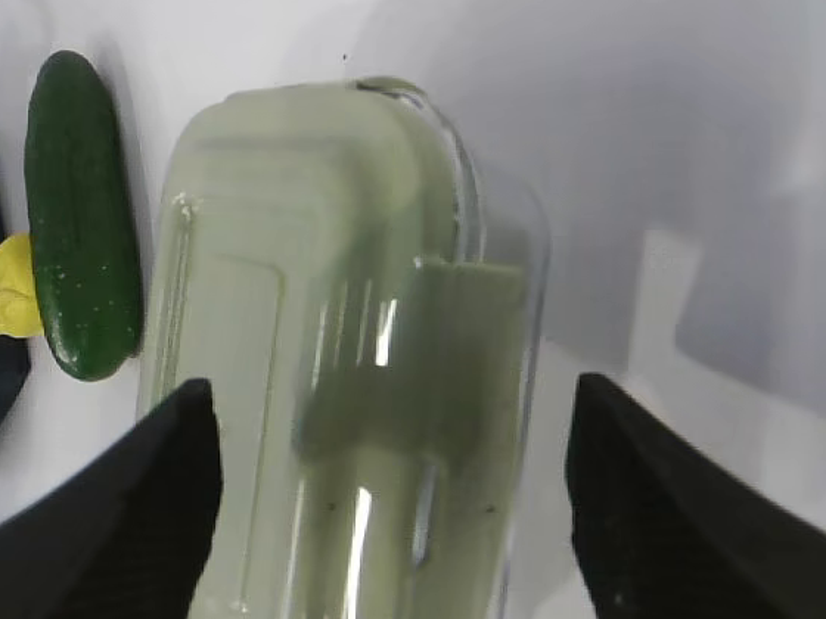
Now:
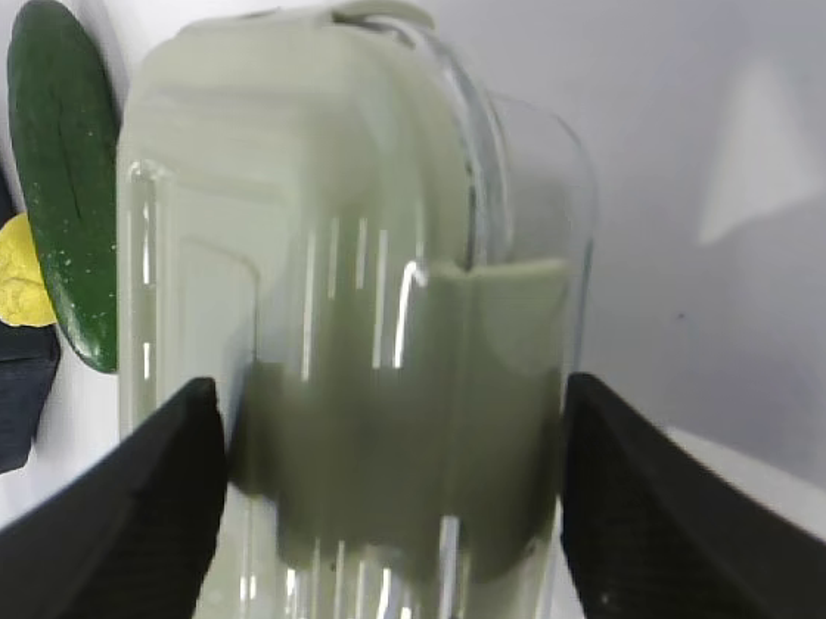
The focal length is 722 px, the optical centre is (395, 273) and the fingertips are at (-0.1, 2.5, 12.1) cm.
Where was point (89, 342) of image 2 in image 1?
[69, 349]
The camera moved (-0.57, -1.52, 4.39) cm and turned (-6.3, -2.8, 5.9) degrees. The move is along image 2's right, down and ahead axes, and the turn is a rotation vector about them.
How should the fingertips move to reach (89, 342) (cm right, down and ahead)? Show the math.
Match in image 1: (69, 349)
Lens distortion: small
Corrected for the turn = (69, 349) rotated by (6.3, 2.8, -5.9) degrees = (118, 299)
Disparity in y = 299 - 342 = -43 px
Pixels from centre = 299 - 273 = 26 px
Depth = (focal length * move down - pixels from centre * move ahead) / disparity = (722 * (-1.52) - 26 * 4.39) / (-43) = (-1097.44 - 114.14) / (-43) = -1211.58 / (-43) = 28.2 cm
Right of the camera = (x - centre x) * depth / focal length = (89 - 395) * 28.2 / 722 = -12.0 cm
Down from the camera = (y - centre y) * depth / focal length = (342 - 273) * 28.2 / 722 = 2.7 cm
From the fingertips = (right, down, depth) - fingertips = (-12.0, 2.7, 28.2) - (-0.1, 2.5, 12.1) = (-11.9, 0.2, 16.1) cm
If I closed now, would that point be between the fingertips? no
